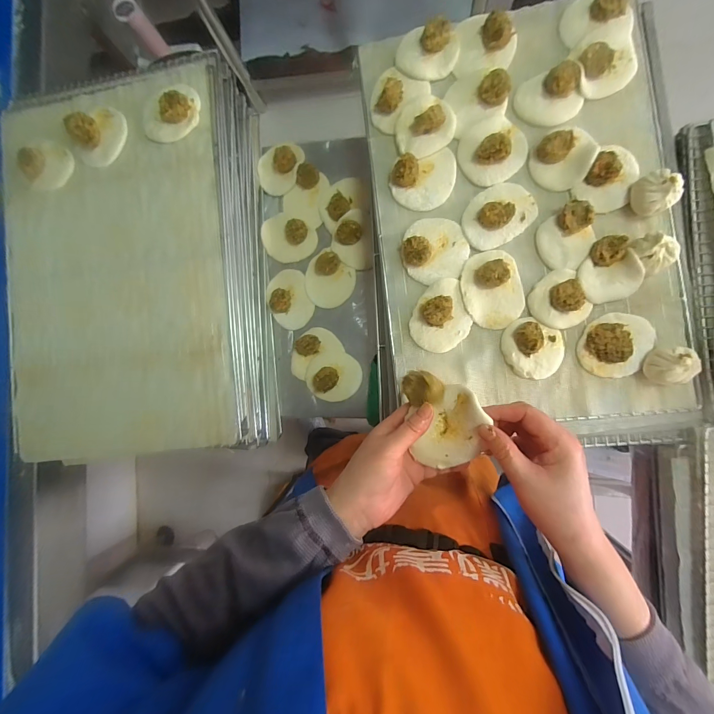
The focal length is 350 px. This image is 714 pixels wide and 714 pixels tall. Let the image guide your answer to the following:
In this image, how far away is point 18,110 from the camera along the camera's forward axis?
56.9 cm

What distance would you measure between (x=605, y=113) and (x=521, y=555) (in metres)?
0.60

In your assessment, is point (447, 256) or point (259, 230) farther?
point (259, 230)

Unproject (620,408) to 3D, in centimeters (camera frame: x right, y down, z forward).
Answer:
(35.7, 7.0, 47.1)

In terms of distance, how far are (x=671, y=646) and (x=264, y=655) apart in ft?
1.02

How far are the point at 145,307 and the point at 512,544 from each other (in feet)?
1.95

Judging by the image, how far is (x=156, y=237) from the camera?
0.55 meters

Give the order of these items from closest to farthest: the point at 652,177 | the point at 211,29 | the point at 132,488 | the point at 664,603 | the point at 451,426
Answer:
the point at 451,426 < the point at 652,177 < the point at 664,603 < the point at 211,29 < the point at 132,488

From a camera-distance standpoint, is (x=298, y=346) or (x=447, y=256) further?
(x=298, y=346)

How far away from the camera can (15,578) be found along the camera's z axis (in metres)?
0.65

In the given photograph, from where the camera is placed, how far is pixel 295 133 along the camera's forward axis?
1502 mm

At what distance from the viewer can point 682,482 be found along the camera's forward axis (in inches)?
18.54

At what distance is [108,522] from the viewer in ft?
4.39

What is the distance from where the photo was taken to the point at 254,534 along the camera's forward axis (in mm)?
326

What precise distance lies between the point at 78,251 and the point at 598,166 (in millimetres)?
790

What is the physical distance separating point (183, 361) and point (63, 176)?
370mm

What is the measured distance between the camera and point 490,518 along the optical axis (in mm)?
458

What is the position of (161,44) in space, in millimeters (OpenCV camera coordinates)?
(-597, -953, 1062)

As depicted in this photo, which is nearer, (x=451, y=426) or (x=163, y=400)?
(x=451, y=426)

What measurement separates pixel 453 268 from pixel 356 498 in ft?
1.13

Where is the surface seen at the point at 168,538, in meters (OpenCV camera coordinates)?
(-0.802, 0.773, 1.480)

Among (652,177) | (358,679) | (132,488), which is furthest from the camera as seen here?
(132,488)

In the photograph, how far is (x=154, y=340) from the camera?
54.3cm
